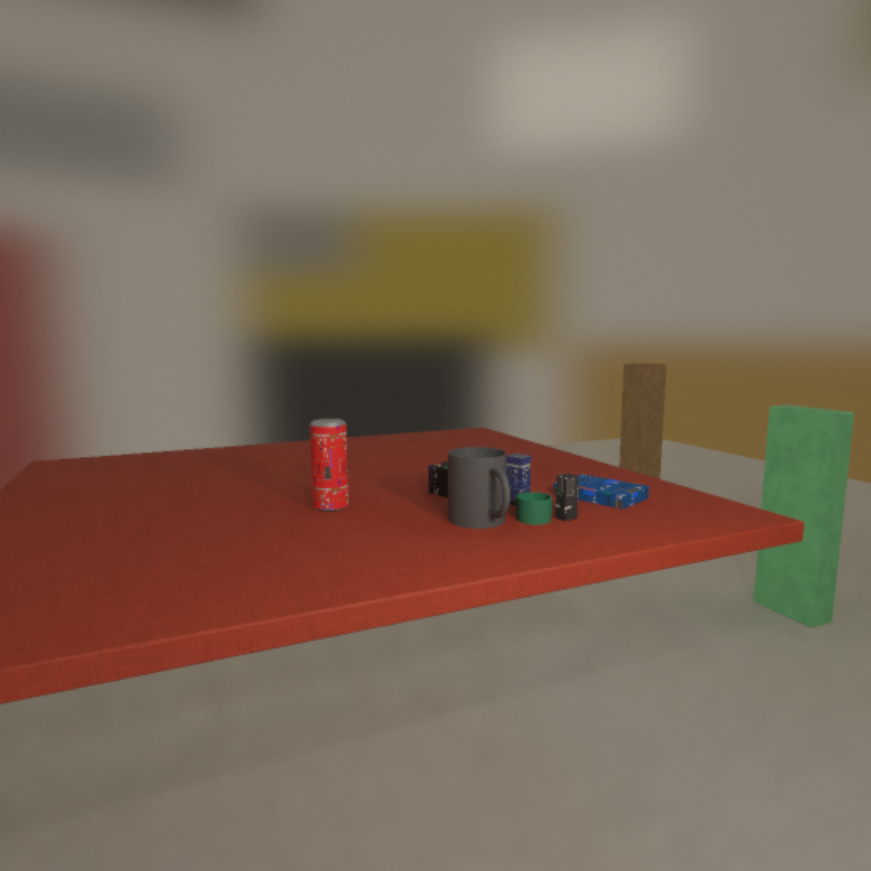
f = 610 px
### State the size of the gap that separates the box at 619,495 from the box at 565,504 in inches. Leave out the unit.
3.2

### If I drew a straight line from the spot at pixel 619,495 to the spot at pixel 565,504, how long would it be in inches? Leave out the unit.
4.5

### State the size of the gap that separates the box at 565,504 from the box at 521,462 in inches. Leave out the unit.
2.8

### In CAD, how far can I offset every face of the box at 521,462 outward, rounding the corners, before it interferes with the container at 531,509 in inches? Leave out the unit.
1.5

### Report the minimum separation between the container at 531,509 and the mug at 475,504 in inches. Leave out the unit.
0.6

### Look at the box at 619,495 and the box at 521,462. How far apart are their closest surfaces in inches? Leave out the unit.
2.7

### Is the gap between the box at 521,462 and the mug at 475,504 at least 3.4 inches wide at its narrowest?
no

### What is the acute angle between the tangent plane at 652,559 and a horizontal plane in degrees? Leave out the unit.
89

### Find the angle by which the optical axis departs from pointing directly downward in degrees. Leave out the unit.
80

